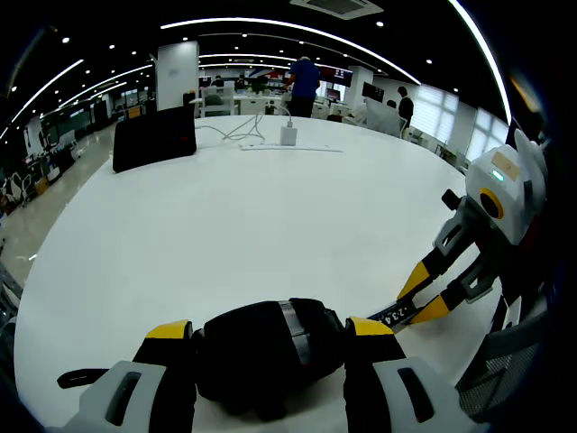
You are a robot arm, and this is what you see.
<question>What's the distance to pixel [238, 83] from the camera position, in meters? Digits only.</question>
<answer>4.233</answer>
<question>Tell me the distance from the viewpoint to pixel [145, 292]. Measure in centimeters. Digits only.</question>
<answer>14.8</answer>
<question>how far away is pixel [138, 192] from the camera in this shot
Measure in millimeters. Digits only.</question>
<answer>275</answer>
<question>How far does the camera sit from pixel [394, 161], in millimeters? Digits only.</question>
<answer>550</answer>
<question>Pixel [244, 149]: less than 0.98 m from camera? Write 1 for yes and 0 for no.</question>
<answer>1</answer>
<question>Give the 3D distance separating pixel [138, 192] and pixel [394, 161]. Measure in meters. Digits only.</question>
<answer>0.730</answer>
